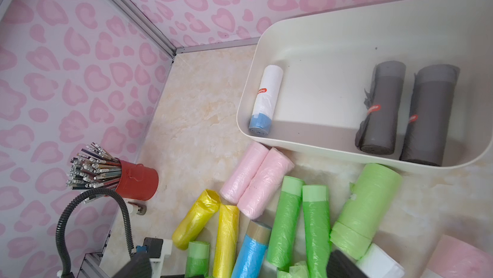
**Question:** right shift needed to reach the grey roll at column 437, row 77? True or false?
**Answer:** true

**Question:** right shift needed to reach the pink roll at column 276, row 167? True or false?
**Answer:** true

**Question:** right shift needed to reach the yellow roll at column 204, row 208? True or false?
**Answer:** false

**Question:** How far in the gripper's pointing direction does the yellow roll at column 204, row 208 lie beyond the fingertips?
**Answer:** 27.2 centimetres

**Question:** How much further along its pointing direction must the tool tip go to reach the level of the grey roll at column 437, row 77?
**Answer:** 25.6 centimetres

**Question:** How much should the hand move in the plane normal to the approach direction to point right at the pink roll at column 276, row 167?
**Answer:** right by 7.7 centimetres and down by 11.3 centimetres

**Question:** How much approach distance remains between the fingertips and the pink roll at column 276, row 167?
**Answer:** 26.7 centimetres

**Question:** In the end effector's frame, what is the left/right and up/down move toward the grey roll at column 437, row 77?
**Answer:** right by 30.5 centimetres and up by 4.2 centimetres

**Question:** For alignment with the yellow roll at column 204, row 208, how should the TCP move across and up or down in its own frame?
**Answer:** left by 6.8 centimetres and down by 21.4 centimetres

